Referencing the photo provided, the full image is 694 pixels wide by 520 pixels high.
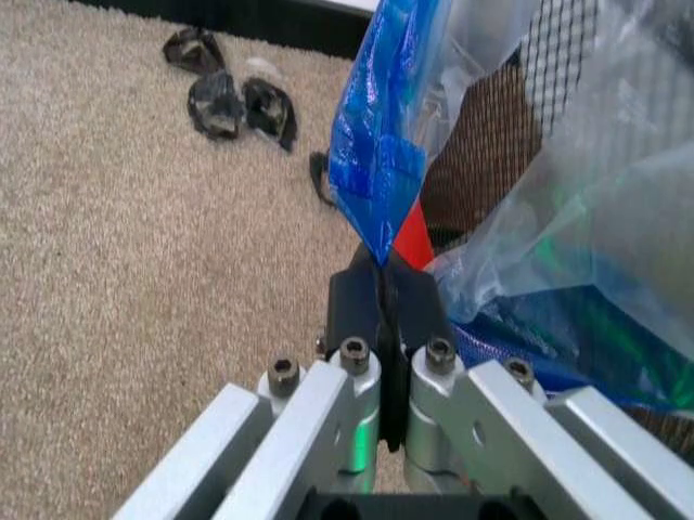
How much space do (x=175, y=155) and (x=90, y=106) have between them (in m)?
0.088

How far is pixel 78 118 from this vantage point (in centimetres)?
32.3

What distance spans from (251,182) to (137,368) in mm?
159

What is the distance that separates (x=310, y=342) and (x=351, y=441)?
221mm

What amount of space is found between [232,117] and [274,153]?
0.051 m

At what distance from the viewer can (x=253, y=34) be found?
0.410m

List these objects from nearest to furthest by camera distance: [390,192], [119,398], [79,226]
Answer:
[390,192] < [119,398] < [79,226]

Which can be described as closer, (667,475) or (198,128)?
(667,475)

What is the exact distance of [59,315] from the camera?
257mm

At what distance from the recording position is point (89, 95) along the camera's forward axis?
335 mm

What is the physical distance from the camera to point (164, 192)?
0.318m

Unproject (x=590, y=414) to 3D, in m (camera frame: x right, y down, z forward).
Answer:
(0.049, 0.023, 0.071)

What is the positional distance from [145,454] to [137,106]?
0.248m

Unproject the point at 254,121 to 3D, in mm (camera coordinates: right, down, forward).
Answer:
(-97, -109, 366)

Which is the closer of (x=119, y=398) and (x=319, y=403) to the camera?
(x=319, y=403)

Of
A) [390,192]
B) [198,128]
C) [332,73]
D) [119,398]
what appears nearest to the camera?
[390,192]

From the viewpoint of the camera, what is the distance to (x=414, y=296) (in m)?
0.111

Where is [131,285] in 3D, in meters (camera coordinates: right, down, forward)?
(-0.173, 0.015, 0.280)

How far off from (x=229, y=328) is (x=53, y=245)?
0.479 ft

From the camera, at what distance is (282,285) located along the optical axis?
1.041 ft

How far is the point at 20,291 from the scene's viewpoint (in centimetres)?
25.6

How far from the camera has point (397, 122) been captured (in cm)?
11.3

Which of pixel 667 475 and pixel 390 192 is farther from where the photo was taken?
pixel 390 192
